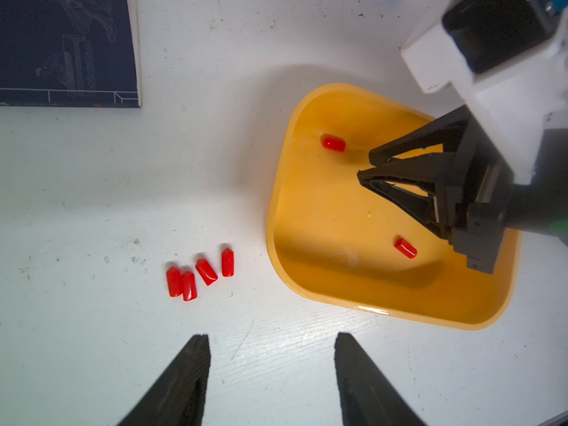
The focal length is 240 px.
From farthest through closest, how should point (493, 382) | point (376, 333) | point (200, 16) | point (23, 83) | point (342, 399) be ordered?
point (493, 382), point (376, 333), point (200, 16), point (23, 83), point (342, 399)

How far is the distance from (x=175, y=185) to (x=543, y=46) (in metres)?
0.239

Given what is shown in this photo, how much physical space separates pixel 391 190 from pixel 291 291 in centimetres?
13.1

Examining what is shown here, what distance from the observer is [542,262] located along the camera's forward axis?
1.107 feet

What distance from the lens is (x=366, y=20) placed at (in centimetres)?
27.7

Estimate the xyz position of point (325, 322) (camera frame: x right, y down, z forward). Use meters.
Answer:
(0.042, 0.108, 0.253)

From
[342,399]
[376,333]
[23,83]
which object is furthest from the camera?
[376,333]

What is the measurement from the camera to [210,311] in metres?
0.224

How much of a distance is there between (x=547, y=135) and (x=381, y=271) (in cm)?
17.4

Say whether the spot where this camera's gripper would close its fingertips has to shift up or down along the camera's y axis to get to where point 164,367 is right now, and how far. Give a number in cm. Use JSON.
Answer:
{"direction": "down", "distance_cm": 8.2}

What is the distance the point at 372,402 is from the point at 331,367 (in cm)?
21.9

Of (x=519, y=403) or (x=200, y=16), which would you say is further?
(x=519, y=403)

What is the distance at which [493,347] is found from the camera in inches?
12.27

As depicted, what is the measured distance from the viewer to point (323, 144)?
0.251 meters

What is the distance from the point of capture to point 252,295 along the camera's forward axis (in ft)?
0.771

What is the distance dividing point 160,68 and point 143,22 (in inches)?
1.66

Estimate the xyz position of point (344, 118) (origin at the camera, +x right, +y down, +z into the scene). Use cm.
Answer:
(5.7, -8.4, 23.0)

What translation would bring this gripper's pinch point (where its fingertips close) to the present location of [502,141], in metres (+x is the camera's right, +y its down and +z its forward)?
(0.111, -0.083, 0.026)

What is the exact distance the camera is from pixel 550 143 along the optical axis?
12.9cm

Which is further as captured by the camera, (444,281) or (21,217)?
(444,281)

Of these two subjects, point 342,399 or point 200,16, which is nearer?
point 342,399

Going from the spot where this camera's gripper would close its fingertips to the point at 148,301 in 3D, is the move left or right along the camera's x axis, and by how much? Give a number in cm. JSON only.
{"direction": "left", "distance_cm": 11.9}

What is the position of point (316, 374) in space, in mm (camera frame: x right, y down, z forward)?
(33, 156, 250)

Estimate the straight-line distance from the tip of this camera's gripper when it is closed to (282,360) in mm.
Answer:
170

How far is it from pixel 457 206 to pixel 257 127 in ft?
0.586

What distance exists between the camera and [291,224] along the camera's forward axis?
243mm

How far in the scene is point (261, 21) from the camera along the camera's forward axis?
0.244 m
